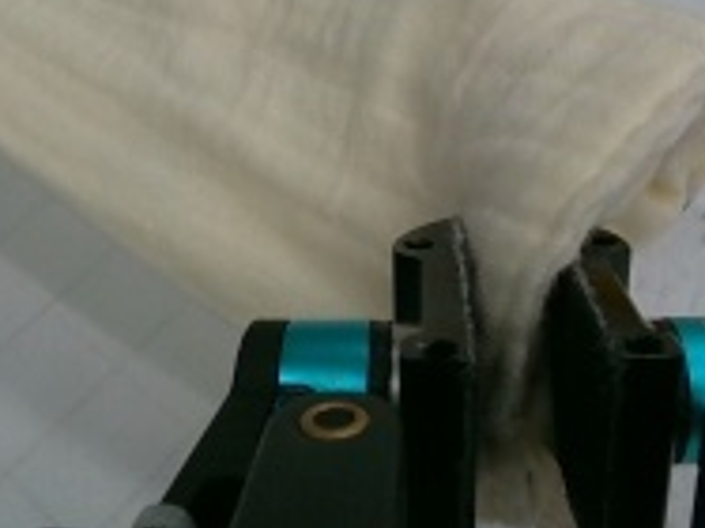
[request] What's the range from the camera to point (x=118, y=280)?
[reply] ~157 mm
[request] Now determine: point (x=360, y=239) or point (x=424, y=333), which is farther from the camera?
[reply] point (x=360, y=239)
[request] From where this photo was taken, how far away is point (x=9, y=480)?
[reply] ~139 mm
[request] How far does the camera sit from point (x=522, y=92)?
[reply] ~104 mm
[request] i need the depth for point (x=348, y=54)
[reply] ~122 mm
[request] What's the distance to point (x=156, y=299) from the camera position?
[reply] ~154 mm
